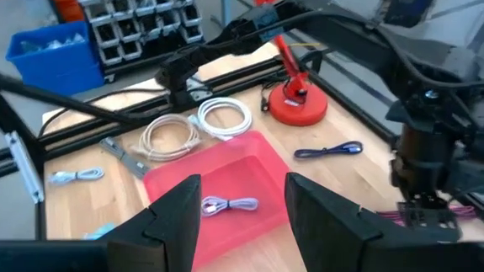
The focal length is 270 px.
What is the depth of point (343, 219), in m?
0.066
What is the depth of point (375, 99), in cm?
193.7
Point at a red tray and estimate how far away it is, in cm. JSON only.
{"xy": [242, 168], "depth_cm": 58.1}
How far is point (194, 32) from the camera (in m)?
2.307
